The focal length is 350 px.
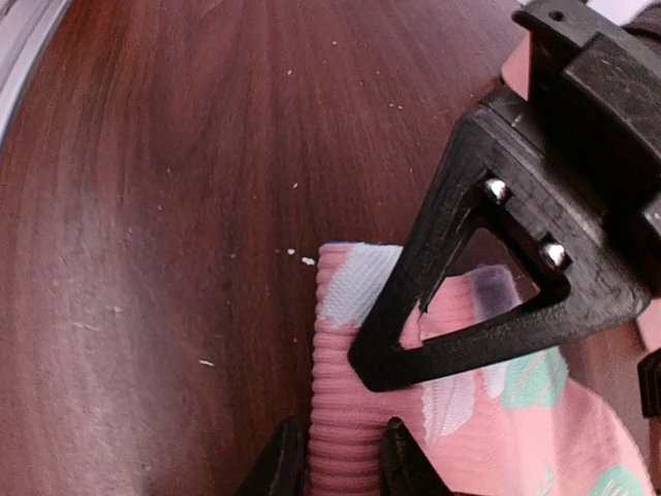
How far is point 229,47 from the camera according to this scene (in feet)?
0.518

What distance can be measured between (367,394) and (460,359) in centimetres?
3.2

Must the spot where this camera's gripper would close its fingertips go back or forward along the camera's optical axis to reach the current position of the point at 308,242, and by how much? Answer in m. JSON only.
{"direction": "forward", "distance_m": 0.039}

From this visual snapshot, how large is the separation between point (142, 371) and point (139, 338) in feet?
0.035

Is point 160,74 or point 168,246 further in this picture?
point 160,74

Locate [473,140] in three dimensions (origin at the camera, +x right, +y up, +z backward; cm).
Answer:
(3.3, 2.5, -7.7)

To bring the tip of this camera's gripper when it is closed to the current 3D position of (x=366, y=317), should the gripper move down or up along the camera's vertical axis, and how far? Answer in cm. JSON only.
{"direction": "up", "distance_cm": 3.2}

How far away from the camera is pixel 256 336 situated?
0.111 m

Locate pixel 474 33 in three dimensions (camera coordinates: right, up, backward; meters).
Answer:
(0.139, 0.213, -0.289)

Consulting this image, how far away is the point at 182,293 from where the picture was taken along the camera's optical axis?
0.107m

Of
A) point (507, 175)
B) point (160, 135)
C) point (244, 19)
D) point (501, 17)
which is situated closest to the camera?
point (507, 175)

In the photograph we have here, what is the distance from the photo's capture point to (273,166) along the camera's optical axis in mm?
139

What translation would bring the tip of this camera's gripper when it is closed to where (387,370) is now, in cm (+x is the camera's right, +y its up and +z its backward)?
(1.3, 1.9, -0.2)

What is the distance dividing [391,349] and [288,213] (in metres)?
0.066

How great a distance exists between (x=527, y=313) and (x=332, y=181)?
98 millimetres

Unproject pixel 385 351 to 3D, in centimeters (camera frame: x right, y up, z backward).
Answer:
(1.4, -3.0, -9.5)

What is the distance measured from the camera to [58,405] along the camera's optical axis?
3.03 inches

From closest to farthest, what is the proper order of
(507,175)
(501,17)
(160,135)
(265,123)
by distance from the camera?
(507,175)
(160,135)
(265,123)
(501,17)

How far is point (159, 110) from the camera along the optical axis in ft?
0.424

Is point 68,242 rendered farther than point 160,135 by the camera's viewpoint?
No

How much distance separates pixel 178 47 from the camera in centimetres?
14.6

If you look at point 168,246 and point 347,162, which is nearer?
point 168,246

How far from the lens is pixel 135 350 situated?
9.4 centimetres

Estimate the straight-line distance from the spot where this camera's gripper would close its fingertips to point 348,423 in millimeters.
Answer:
5

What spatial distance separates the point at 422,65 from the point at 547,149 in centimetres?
17.9

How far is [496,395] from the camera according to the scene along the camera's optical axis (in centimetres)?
12.2

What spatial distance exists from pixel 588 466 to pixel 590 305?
14.4 cm
